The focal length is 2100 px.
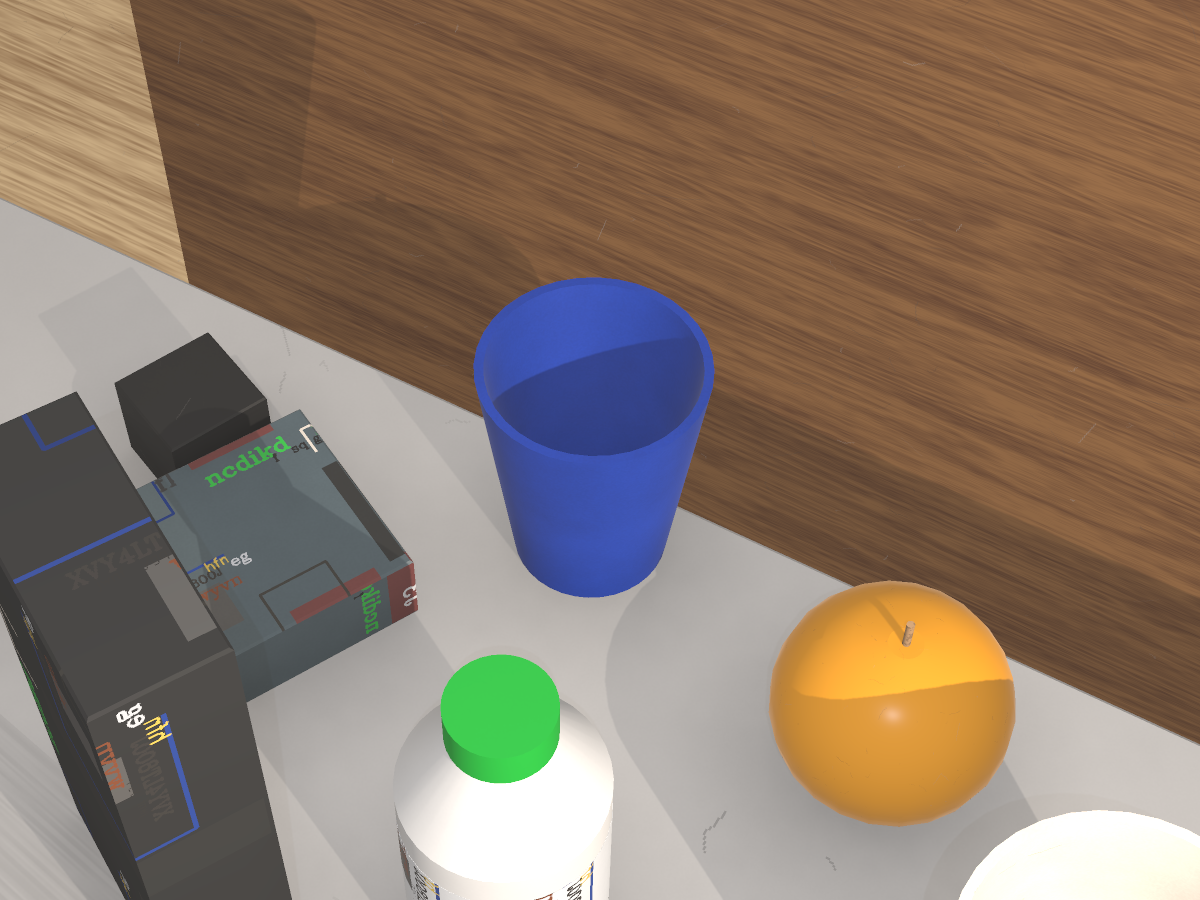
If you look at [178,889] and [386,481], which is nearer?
[178,889]

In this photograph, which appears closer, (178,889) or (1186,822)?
(178,889)

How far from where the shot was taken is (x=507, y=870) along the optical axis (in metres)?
0.54

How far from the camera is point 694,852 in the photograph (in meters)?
0.65

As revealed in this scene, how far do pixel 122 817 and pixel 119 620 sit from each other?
53mm

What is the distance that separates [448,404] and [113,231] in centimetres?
113.1

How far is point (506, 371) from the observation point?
2.202 feet

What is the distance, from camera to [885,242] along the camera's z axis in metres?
0.94

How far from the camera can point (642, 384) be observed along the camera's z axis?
691 mm

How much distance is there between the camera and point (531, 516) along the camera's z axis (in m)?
0.67

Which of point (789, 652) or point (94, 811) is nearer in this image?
point (94, 811)

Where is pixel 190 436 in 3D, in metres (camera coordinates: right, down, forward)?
(-0.135, -0.004, 0.694)

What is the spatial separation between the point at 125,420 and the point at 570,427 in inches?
6.04

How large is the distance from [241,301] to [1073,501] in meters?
0.52

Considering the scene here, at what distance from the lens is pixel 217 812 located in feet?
1.71

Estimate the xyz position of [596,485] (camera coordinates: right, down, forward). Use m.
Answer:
(-0.001, 0.011, 0.636)

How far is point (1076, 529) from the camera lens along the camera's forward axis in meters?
1.01

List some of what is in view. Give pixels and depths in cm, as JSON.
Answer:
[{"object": "bottle", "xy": [504, 792], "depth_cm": 53.3}, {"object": "box", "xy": [283, 550], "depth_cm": 67.6}]
